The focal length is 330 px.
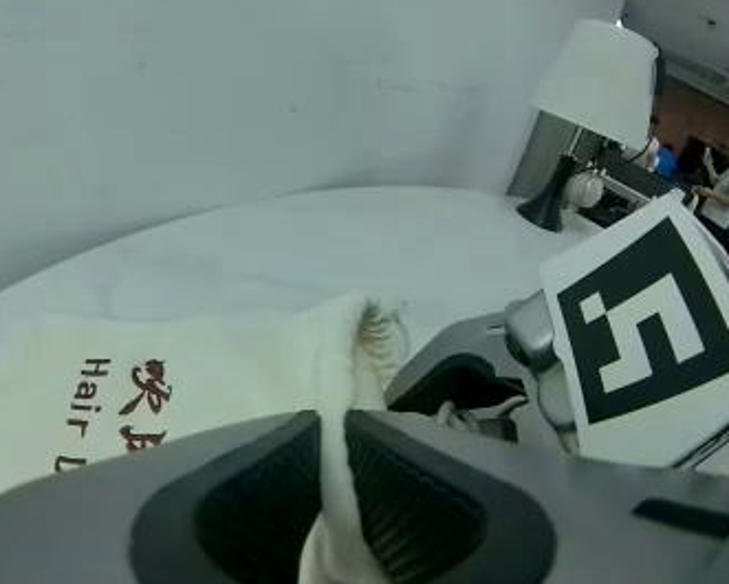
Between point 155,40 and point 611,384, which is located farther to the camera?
point 155,40

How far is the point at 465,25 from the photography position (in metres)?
0.487

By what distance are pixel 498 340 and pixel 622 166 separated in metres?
3.814

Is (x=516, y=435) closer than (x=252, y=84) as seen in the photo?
Yes

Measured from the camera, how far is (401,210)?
497mm

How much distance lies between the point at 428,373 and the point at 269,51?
0.357 metres

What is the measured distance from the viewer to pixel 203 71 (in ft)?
0.869

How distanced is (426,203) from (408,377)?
39.5 centimetres

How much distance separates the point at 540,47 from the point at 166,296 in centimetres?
106.4

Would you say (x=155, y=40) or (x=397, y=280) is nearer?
(x=155, y=40)

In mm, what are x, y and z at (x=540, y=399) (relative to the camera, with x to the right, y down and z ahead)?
(74, 46, 133)

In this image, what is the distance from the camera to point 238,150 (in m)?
0.352

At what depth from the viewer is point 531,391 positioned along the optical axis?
5.63 inches

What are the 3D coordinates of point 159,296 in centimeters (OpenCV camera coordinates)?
(-17.9, 0.7, 26.0)

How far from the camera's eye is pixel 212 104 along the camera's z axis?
0.294 m

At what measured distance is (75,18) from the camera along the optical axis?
15.4cm

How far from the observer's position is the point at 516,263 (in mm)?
458

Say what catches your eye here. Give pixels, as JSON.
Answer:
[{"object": "bag", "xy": [183, 402]}]
